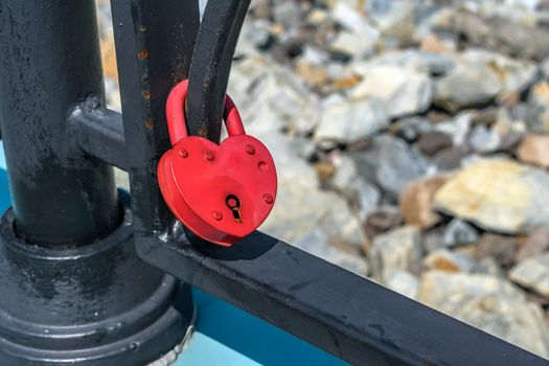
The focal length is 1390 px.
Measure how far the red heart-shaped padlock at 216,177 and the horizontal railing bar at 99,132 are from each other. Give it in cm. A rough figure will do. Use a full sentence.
The estimated distance from the horizontal railing bar at 99,132 to the red heart-shaped padlock at 216,177 is 8 centimeters.
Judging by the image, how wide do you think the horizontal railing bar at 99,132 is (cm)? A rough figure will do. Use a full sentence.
The horizontal railing bar at 99,132 is roughly 3 centimeters across.
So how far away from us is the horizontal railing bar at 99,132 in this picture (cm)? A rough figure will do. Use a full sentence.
The horizontal railing bar at 99,132 sits 70 centimeters from the camera.
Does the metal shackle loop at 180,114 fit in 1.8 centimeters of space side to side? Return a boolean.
false
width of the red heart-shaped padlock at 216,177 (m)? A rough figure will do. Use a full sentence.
Edge to edge, the red heart-shaped padlock at 216,177 spans 0.05 meters.
